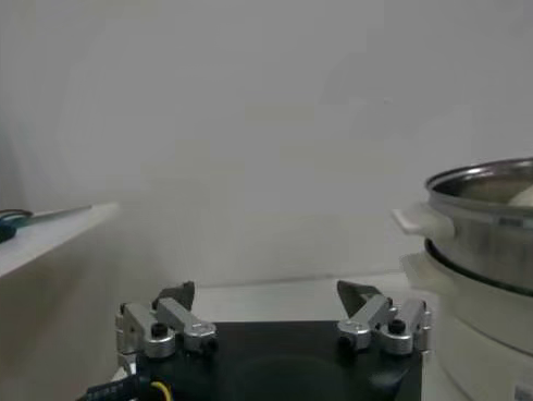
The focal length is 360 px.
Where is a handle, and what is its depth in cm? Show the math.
Pixel: (420, 220)
Endpoints: (395, 221), (450, 221)
Size in pixels = 450 - 395 = 55 px
Physical size ~ 5.2 cm
Depth = focal length * physical size / size in pixels = 360 * 5.2 / 55 = 34.0 cm
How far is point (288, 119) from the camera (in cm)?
68.0
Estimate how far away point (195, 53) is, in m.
0.679
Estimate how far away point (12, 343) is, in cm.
85.4
